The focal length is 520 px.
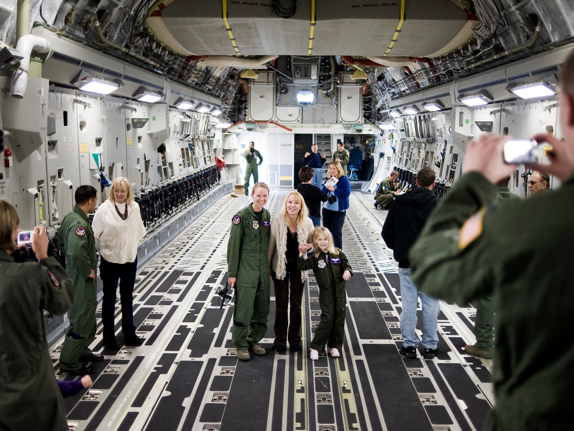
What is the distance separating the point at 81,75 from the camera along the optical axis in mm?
6791

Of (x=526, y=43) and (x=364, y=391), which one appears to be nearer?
(x=364, y=391)

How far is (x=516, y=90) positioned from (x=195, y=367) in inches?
218

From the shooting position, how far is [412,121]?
15.6m

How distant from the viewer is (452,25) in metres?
7.11

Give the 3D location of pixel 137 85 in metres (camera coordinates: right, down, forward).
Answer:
(-2.72, -2.37, 9.45)

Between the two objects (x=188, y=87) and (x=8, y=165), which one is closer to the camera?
(x=8, y=165)

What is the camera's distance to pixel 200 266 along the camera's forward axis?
351 inches

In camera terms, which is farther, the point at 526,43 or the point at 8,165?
the point at 526,43

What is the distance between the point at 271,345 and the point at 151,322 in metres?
1.58

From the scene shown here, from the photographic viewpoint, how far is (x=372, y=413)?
14.2 feet

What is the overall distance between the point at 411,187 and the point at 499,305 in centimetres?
1402

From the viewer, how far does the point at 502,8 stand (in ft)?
21.5

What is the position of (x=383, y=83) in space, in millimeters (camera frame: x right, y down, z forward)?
(3014, -4142, 16420)

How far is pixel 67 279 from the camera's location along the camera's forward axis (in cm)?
256

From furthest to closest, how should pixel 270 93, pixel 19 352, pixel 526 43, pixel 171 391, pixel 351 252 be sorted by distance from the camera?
pixel 270 93
pixel 351 252
pixel 526 43
pixel 171 391
pixel 19 352

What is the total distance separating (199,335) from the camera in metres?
6.01

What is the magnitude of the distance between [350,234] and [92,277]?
781 centimetres

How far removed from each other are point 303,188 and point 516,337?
272 inches

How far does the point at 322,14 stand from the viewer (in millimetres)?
6860

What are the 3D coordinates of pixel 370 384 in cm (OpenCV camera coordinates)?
(78, 157, 487)

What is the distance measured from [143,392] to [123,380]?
36 centimetres

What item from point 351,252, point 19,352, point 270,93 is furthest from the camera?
point 270,93
